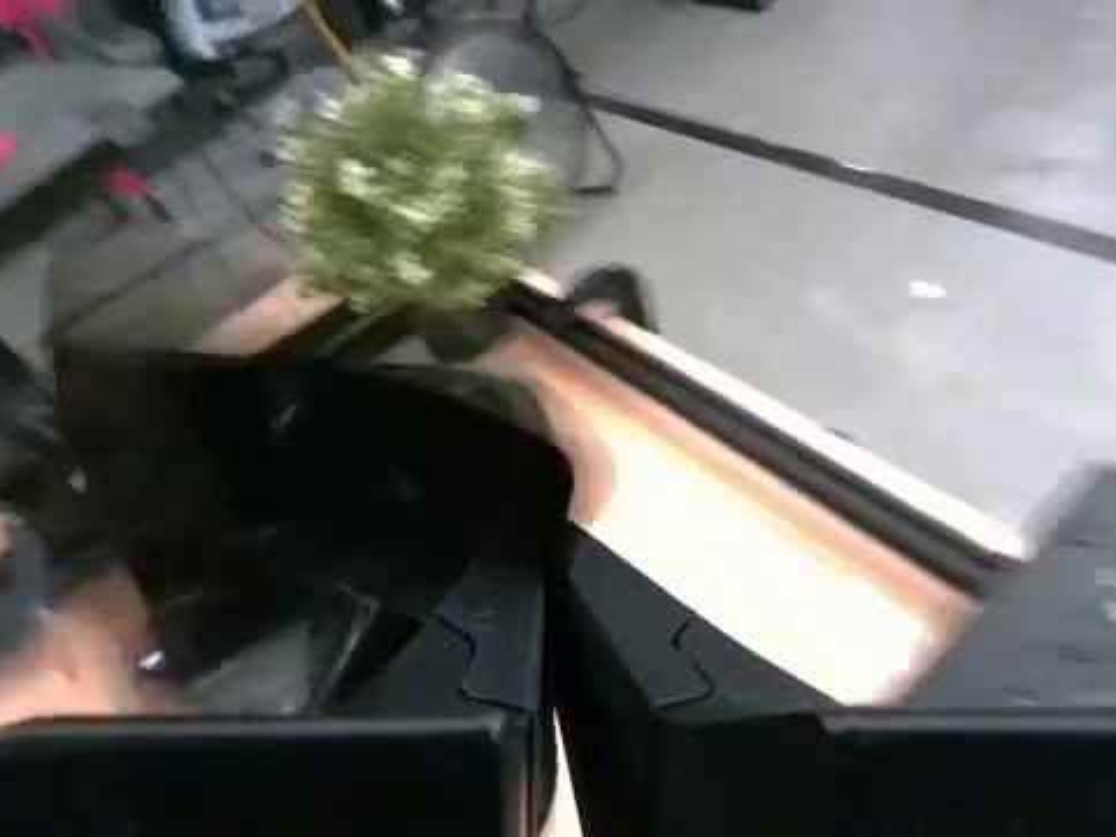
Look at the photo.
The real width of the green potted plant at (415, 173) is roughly 176 millimetres.
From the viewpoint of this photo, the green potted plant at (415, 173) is 448 millimetres away.
